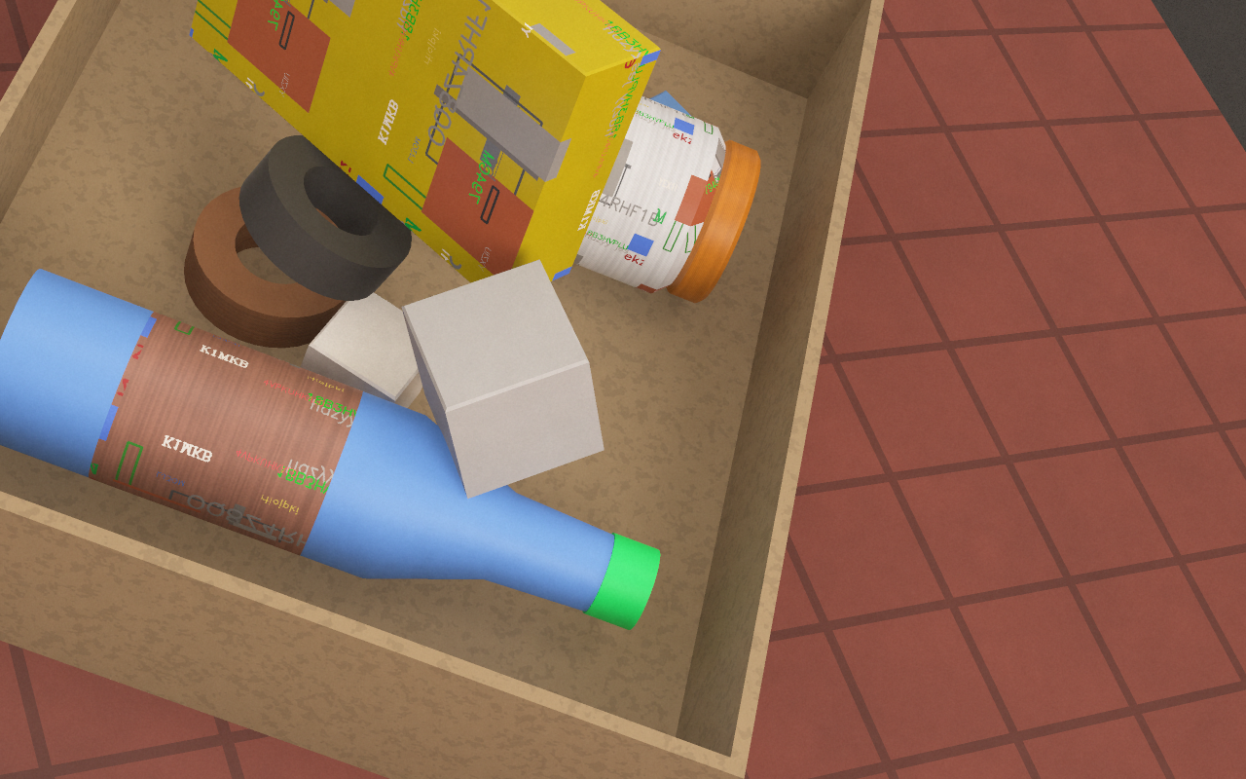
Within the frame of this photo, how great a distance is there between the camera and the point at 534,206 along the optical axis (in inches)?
28.65

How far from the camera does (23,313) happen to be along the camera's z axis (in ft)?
2.32

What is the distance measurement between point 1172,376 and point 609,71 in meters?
0.38

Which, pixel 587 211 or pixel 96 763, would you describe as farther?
pixel 587 211

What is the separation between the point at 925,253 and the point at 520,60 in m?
0.31

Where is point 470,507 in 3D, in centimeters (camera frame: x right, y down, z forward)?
(-5.1, 4.0, 73.4)

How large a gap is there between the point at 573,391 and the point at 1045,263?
1.139 feet

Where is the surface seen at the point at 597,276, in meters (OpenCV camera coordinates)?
(-0.010, -0.046, 0.883)

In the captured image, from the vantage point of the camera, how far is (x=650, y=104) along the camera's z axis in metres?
0.85

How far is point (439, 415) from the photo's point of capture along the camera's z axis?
0.73 m

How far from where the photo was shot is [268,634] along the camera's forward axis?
2.207 ft

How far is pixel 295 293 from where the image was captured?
31.55 inches

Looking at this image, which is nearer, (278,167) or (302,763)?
(302,763)

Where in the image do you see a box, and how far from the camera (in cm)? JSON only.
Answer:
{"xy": [452, 109], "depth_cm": 73.7}

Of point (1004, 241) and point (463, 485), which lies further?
point (1004, 241)

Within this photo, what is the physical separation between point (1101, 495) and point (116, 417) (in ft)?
1.38

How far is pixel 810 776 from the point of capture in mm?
782

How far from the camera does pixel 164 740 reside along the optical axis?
0.71 m
